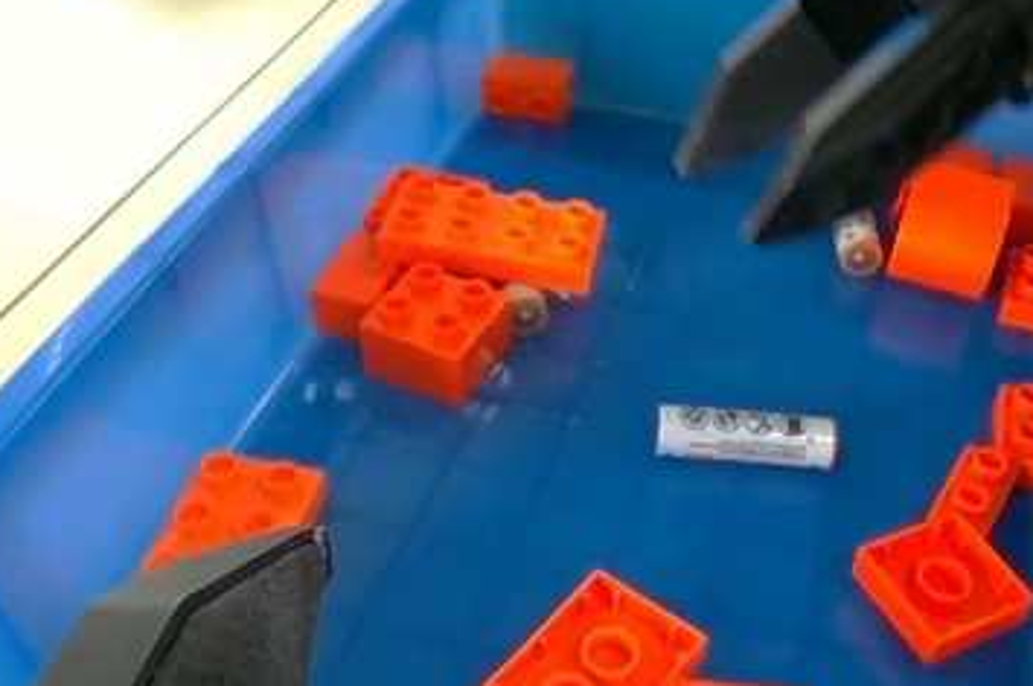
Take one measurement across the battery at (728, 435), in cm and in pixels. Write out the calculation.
Physical span ≈ 4.5 cm
Edge pixels: (659, 430), (836, 444)
Span in pixels = √((836 − 659)² + (444 − 430)²) = 178 px
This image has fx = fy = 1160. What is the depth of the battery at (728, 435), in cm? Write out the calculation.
Depth = focal length × physical span ÷ span in pixels = 1160 × 4.5 ÷ 178 = 29.3 cm
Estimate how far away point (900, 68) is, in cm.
26.0
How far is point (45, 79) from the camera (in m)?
0.43
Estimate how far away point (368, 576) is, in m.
0.27
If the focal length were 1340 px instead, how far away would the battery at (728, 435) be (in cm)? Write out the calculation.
Depth = focal length × physical span ÷ span in pixels = 1340 × 4.5 ÷ 178 = 33.9 cm
